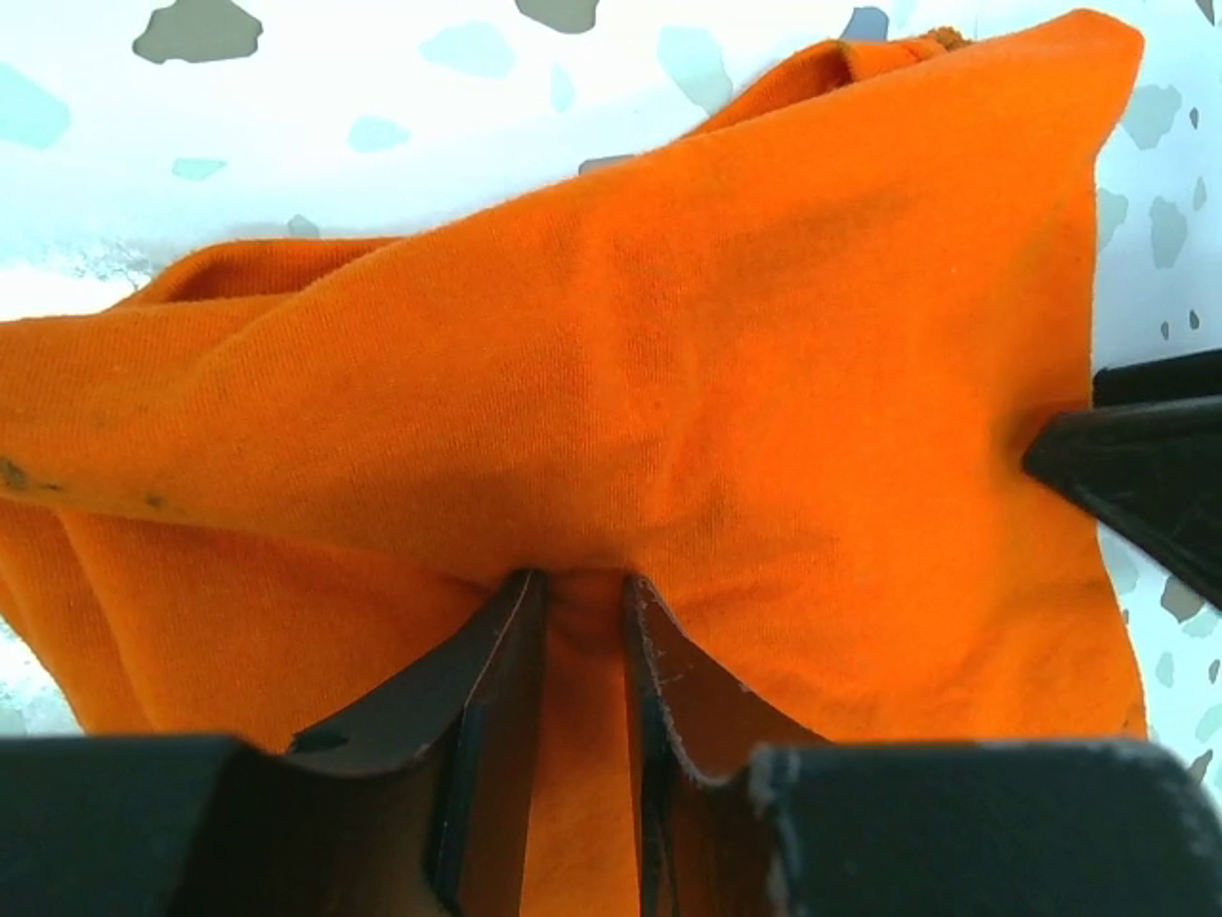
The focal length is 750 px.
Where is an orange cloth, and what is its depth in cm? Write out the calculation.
Position in the image: (745, 363)
Endpoints: (72, 697), (1088, 357)
Apparent span = √((1088 - 72)² + (697 - 357)²) = 1071 px
Real span ≈ 21.5 cm
Depth = focal length · real span / apparent span = 750 · 21.5 / 1071 = 15.1 cm
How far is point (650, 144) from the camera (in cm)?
15.1
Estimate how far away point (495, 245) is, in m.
0.11
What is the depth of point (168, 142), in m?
0.12
